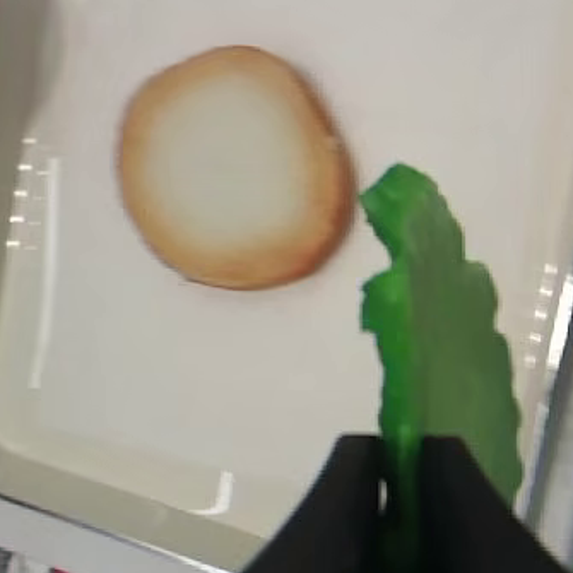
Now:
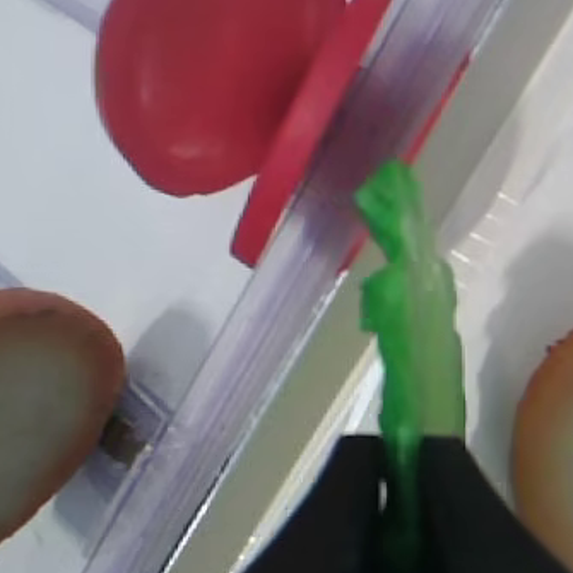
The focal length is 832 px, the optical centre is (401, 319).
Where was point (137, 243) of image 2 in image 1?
out of view
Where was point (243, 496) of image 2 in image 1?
out of view
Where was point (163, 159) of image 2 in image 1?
out of view
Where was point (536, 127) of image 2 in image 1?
[70, 3]
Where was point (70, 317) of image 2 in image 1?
out of view
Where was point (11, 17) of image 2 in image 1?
out of view
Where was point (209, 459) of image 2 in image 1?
out of view
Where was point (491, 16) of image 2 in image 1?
out of view
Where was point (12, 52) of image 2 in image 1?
out of view
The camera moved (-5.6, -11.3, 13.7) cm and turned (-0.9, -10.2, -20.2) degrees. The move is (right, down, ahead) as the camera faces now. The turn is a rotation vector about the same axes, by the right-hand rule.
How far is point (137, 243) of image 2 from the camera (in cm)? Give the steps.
Same point in image 1: out of view, so can't triangulate
Depth ≈ 27.6 cm
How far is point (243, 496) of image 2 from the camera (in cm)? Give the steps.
Same point in image 1: out of view, so can't triangulate
Depth ≈ 24.2 cm
